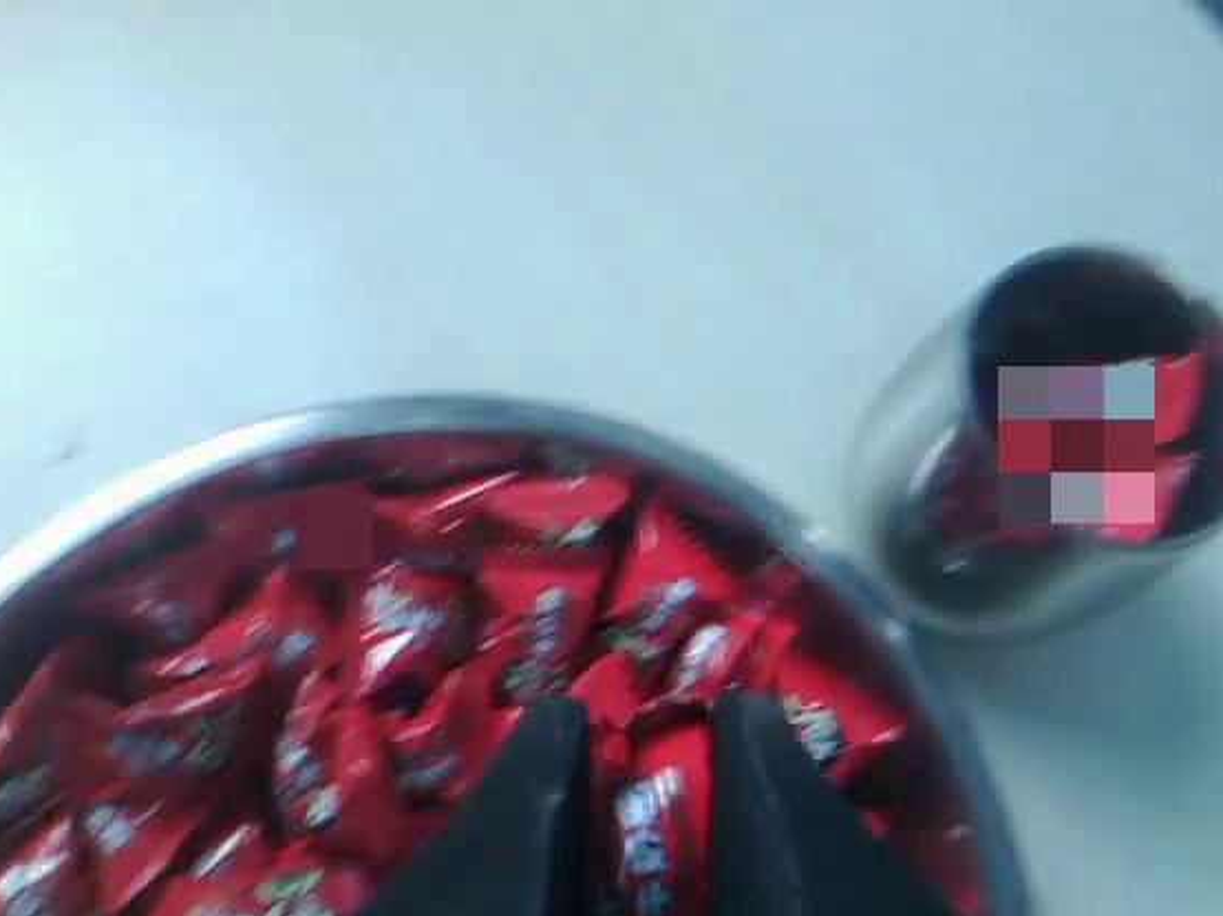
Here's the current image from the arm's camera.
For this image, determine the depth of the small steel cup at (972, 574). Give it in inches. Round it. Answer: 9 in.
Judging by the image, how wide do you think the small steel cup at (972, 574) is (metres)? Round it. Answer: Just about 0.09 m.
